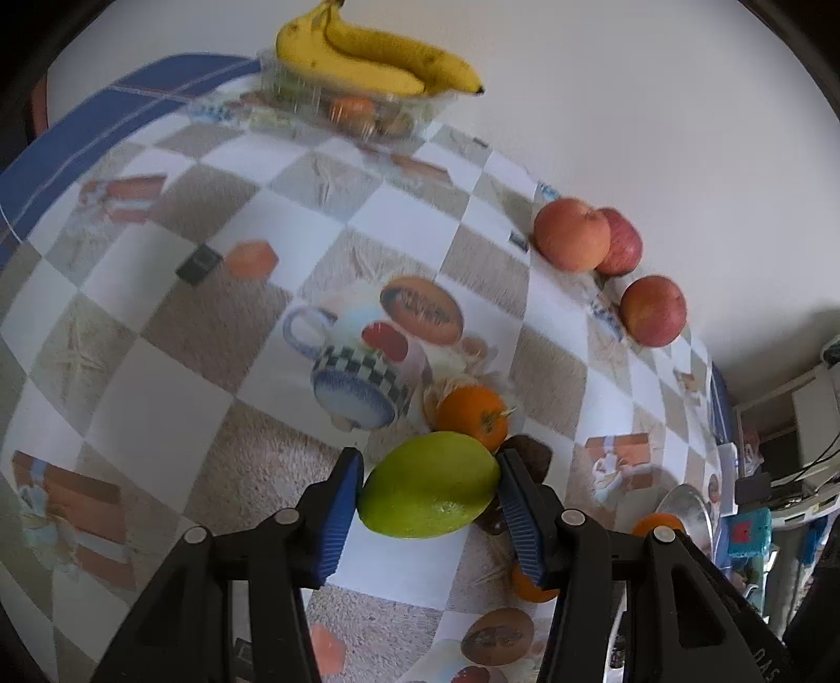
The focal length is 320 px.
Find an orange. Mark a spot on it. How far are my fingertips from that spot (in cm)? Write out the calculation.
Where the fingertips would meet: pixel (424, 453), depth ≈ 13.1 cm
Orange: pixel (473, 411), depth ≈ 14.5 cm
Ahead = object depth - fingertip depth = 14.5 - 13.1 = 1.4 cm
Right of the fingertips ≈ 2.2 cm
Down from the fingertips ≈ -1.5 cm
Total distance = √(ahead² + right² + down²) = √(1.4² + 2.2² + (-1.5)²) = 3.0 cm
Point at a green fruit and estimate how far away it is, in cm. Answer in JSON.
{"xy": [433, 485], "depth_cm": 10.1}
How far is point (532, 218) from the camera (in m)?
0.289
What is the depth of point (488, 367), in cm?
19.2
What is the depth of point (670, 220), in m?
0.302
